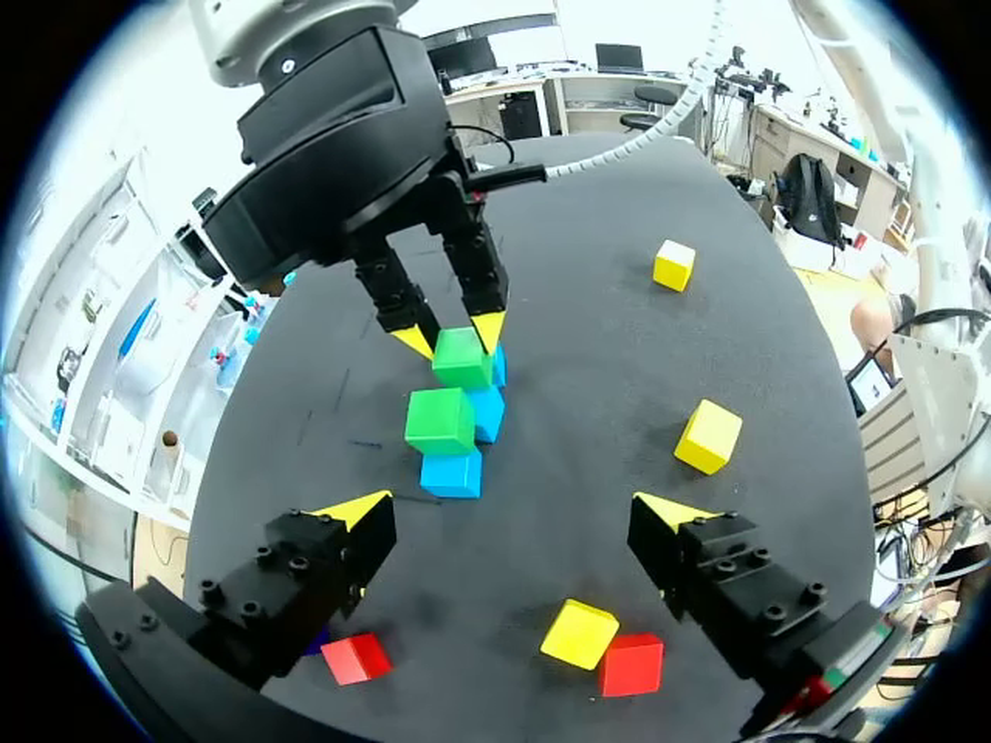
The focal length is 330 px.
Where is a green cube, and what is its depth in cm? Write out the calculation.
Position in the image: (442, 414)
Endpoints: (439, 389), (439, 454)
Size in pixels = 454 - 389 = 65 px
Real size ~ 3.6 cm
Depth = focal length * real size / size in pixels = 330 * 3.6 / 65 = 18.3 cm
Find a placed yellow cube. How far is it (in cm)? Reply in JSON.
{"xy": [675, 259], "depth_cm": 23.7}
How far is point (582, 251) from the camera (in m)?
0.307
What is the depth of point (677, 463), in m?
0.186
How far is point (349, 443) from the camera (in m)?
0.240
